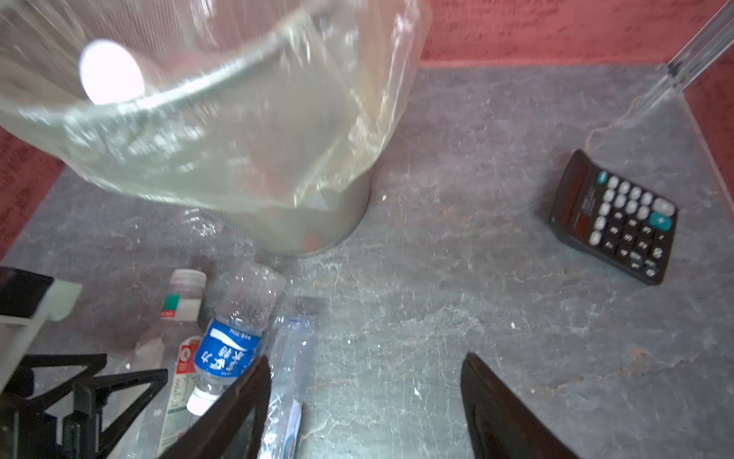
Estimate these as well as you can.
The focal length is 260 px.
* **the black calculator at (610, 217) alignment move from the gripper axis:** right: 31.4 cm, then down: 5.0 cm
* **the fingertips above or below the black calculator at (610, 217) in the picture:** below
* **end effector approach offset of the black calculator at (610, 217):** 23.8 cm
